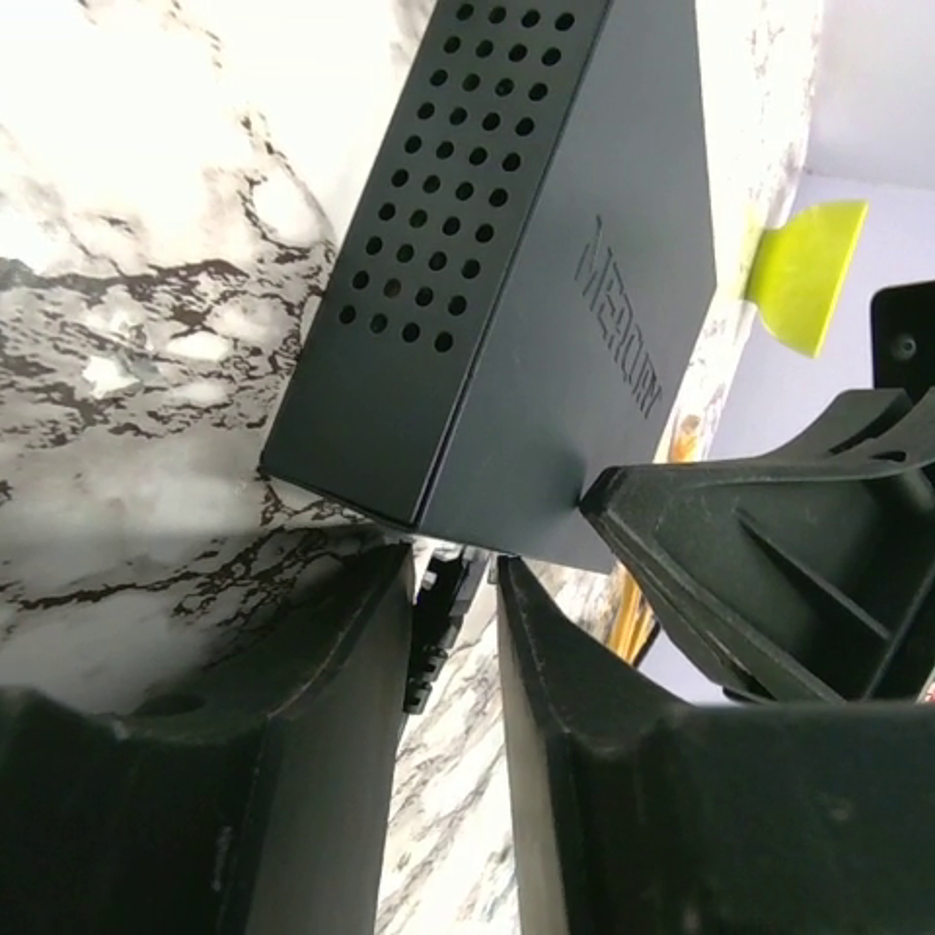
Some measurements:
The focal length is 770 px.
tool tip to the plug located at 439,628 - 1.1 cm
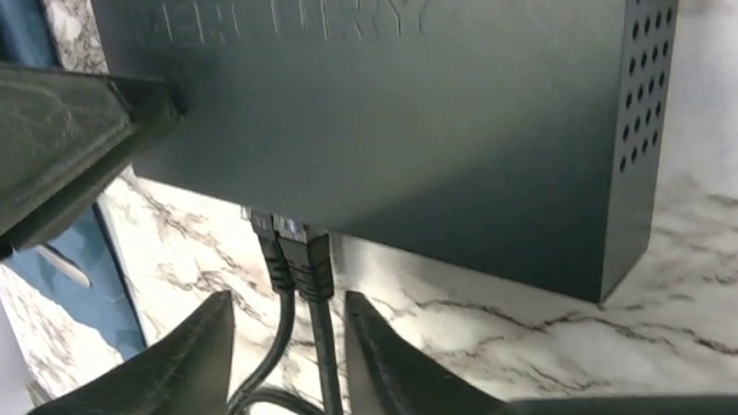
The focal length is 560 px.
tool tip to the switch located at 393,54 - 7.3 cm
